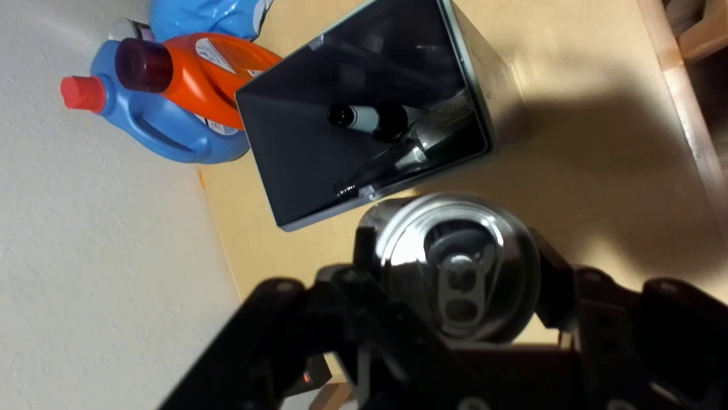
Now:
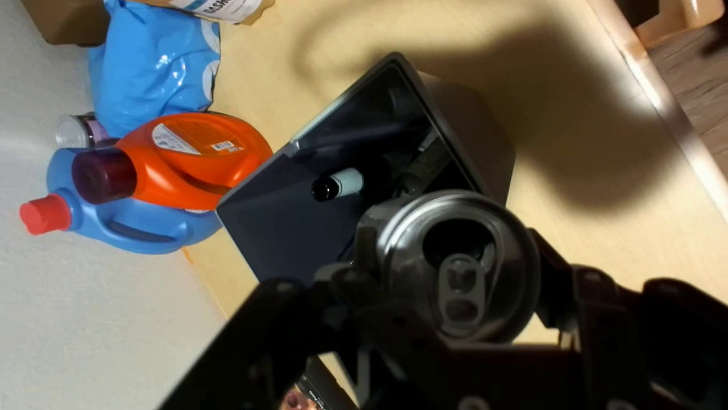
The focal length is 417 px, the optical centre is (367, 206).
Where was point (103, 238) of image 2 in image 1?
[128, 130]
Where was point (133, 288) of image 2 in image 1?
[144, 192]
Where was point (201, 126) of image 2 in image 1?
[242, 51]
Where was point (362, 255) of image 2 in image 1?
on the gripper
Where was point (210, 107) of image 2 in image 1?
[255, 40]
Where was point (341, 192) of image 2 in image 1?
[355, 123]
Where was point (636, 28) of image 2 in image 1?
[677, 36]
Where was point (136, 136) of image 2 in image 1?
[181, 40]
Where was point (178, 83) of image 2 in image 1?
[231, 7]
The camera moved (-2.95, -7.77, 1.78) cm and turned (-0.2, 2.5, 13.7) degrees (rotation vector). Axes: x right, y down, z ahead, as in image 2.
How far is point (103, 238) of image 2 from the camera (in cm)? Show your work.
In image 1: (128, 130)
Lens distortion: small
With the camera's turn undone = (128, 130) rotated by (0.2, -2.5, -13.7) degrees = (91, 189)
Shift in y = 189 - 238 = -49 px
Pixels from centre = 189 - 206 = -17 px
Depth = (focal length * move down - pixels from centre * move ahead) / shift = (417 * (-7.77) - (-17) * 1.78) / (-49) = (-3240.09 - (-30.26)) / (-49) = -3209.83 / (-49) = 65.5 cm
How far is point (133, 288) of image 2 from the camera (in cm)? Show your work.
In image 1: (144, 192)
Lens distortion: small
With the camera's turn undone = (144, 192) rotated by (0.2, -2.5, -13.7) degrees = (123, 247)
Shift in y = 247 - 288 = -41 px
Pixels from centre = 247 - 206 = 41 px
Depth = (focal length * move down - pixels from centre * move ahead) / shift = (417 * (-7.77) - 41 * 1.78) / (-41) = (-3240.09 - 72.98) / (-41) = -3313.07 / (-41) = 80.8 cm
